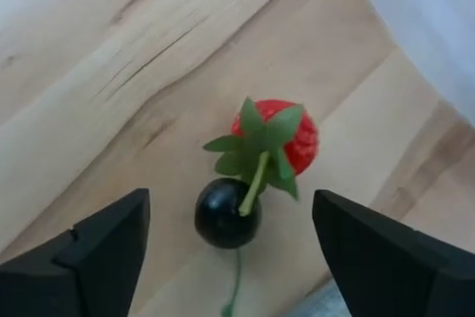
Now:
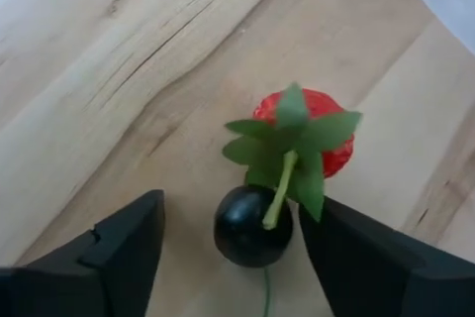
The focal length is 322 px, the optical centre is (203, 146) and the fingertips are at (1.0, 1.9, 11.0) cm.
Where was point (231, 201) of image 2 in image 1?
[211, 191]
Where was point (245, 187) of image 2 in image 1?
[223, 179]
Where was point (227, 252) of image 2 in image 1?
[205, 235]
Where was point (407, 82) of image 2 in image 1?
[371, 100]
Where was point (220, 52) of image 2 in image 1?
[212, 61]
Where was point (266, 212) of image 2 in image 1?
[242, 202]
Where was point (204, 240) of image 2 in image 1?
[187, 224]
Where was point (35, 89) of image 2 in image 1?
[46, 83]
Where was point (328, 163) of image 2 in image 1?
[294, 162]
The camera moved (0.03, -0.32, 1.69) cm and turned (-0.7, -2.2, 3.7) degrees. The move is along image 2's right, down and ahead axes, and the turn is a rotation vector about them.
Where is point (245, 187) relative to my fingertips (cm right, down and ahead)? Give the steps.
In image 1: (223, 179)
Lens distortion: small
With the camera's turn undone = (223, 179) rotated by (0.7, 2.2, -3.7) degrees = (237, 173)
Disparity in y = 173 - 187 = -14 px
Pixels from centre = 173 - 146 = 27 px
Depth = (focal length × move down - pixels from centre × move ahead) / disparity = (322 × (-0.32) - 27 × 1.69) / (-14) = (-103.04 - 45.63) / (-14) = -148.67 / (-14) = 10.6 cm
Right of the camera = (x - centre x) × depth / focal length = (245 - 203) × 10.6 / 322 = 1.4 cm
Down from the camera = (y - centre y) × depth / focal length = (187 - 146) × 10.6 / 322 = 1.3 cm
Offset = (right, down, depth) - fingertips = (1.4, 1.3, 10.6) - (1.0, 1.9, 11.0) = (0.4, -0.6, -0.4) cm
Is that point where the fingertips would close? yes
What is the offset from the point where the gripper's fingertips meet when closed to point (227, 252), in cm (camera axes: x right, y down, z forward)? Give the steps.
In image 1: (205, 235)
Lens distortion: small
With the camera's turn undone = (205, 235) rotated by (0.7, 2.2, -3.7) degrees = (223, 230)
Disparity in y = 230 - 252 = -22 px
Pixels from centre = 230 - 146 = 84 px
Depth = (focal length × move down - pixels from centre × move ahead) / disparity = (322 × (-0.32) - 84 × 1.69) / (-22) = (-103.04 - 141.96) / (-22) = -245 / (-22) = 11.1 cm
Right of the camera = (x - centre x) × depth / focal length = (227 - 203) × 11.1 / 322 = 0.8 cm
Down from the camera = (y - centre y) × depth / focal length = (252 - 146) × 11.1 / 322 = 3.7 cm
Offset = (right, down, depth) - fingertips = (0.8, 3.7, 11.1) - (1.0, 1.9, 11.0) = (-0.2, 1.8, 0.1) cm
Is that point where the fingertips would close? maybe
